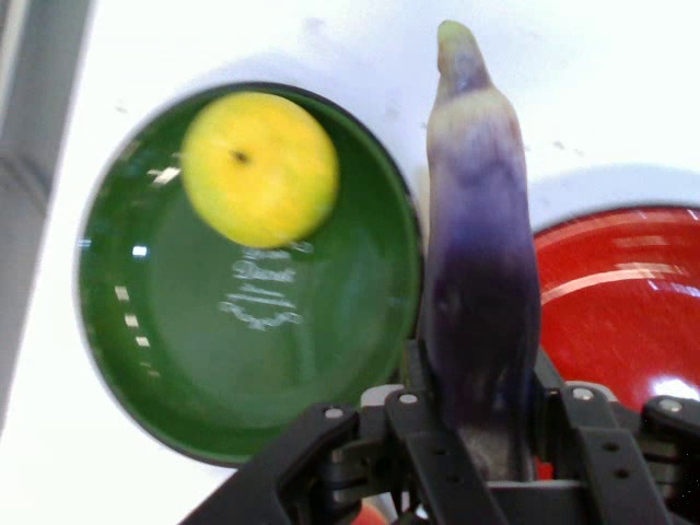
Quick one: depth of the green plate seen at (x=165, y=361)? Answer: ~42.2 cm.
Compute the norm of the vector from the eggplant seen at (x=480, y=263) to the yellow fruit seen at (x=259, y=167). Answer: ~21.4 cm.
What's the range from the camera to the red plate seen at (x=623, y=317)? Answer: ~34.4 cm.
